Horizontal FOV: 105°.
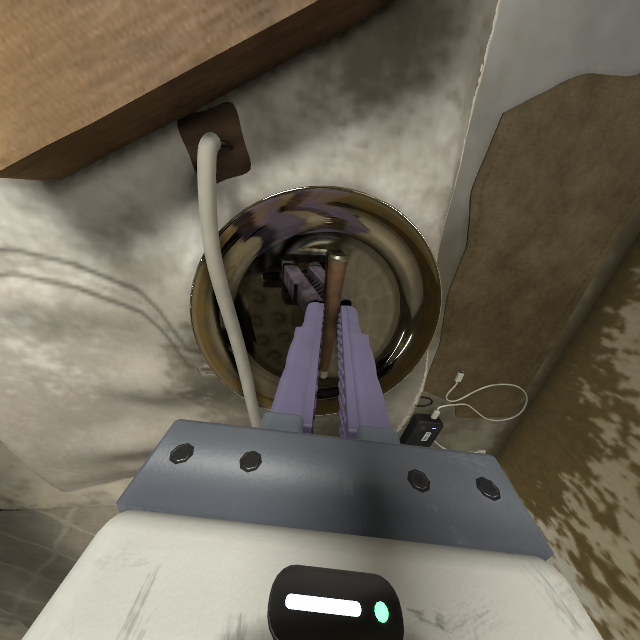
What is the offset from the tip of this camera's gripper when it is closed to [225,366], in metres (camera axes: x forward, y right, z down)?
(0.001, -0.074, 0.036)

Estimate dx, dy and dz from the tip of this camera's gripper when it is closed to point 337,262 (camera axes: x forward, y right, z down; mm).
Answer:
(-25, 3, -31)

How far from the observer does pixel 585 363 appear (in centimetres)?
43.1

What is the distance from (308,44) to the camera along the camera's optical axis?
0.12m

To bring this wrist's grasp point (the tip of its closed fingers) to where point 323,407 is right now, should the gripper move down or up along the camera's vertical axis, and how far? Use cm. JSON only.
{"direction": "down", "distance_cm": 7.5}

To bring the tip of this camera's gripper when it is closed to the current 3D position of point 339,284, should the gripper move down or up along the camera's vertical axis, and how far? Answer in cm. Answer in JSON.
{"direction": "up", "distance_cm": 1.9}

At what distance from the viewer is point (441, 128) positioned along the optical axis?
13.8 centimetres

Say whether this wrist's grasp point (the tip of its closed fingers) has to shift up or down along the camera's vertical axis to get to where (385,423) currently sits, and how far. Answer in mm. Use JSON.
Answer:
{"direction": "down", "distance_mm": 37}

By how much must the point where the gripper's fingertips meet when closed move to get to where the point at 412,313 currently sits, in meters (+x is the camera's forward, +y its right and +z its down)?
(0.004, 0.058, -0.001)

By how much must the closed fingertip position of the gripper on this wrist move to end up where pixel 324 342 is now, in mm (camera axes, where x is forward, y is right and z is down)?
(3, -5, 19)

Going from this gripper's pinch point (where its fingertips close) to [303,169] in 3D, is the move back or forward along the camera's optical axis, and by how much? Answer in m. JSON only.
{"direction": "back", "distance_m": 0.032}

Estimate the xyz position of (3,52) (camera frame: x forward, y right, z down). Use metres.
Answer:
(0.088, -0.115, -0.097)

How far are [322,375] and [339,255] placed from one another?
9.2cm

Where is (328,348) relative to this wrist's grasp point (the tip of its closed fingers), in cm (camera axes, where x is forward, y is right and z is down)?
(0.4, -0.2, 2.4)

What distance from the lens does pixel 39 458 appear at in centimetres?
22.0

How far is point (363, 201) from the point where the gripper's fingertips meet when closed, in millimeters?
73

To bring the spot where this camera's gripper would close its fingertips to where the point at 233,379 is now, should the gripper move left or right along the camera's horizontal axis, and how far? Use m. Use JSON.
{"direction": "left", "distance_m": 0.070}

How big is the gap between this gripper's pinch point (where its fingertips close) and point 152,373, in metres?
0.15
